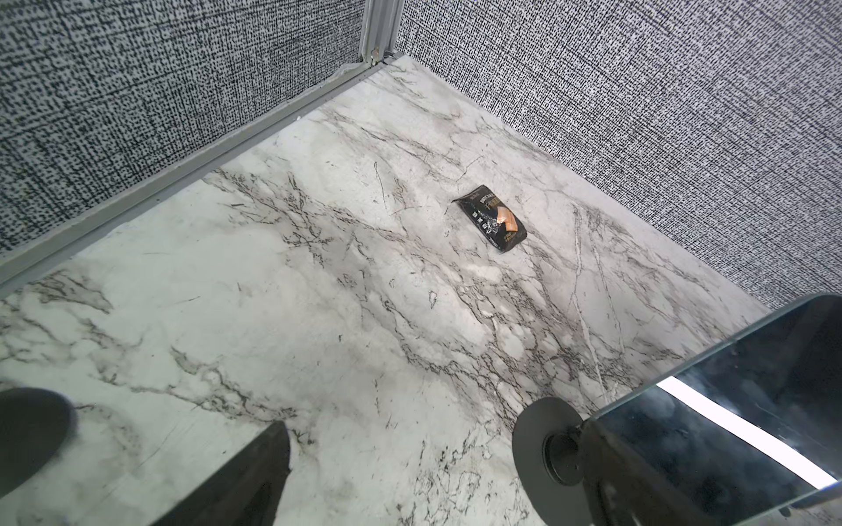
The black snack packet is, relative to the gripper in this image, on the right.
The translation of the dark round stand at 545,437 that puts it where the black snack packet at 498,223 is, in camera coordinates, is 1.9 cm left, 16.6 cm up and 7.6 cm forward.
